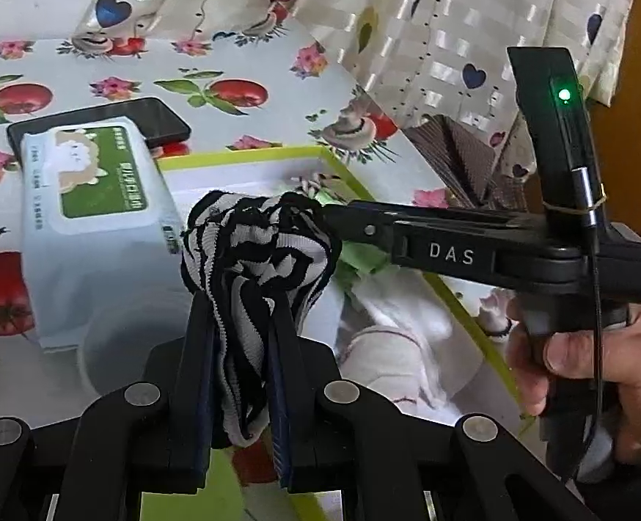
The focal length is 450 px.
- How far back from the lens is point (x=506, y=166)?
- Relative to the camera, point (x=506, y=166) sits at a depth of 0.946 metres.
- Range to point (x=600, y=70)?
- Judging by eye, point (x=600, y=70) is 0.762 metres from the camera.
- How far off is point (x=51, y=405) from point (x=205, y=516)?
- The actual distance between point (x=205, y=516) and point (x=51, y=405) is close to 0.114 metres.
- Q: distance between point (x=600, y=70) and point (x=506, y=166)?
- The actual distance between point (x=600, y=70) and point (x=506, y=166) is close to 0.311 metres.
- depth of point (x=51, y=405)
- Point (x=51, y=405) is at a depth of 0.198 metres.
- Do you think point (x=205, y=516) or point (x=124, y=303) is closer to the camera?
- Comparing how far point (x=205, y=516) and point (x=124, y=303) are from the camera, the nearer is point (x=205, y=516).
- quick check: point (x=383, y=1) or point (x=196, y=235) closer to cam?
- Comparing how far point (x=383, y=1) and point (x=196, y=235) are from the camera, the nearer is point (x=196, y=235).
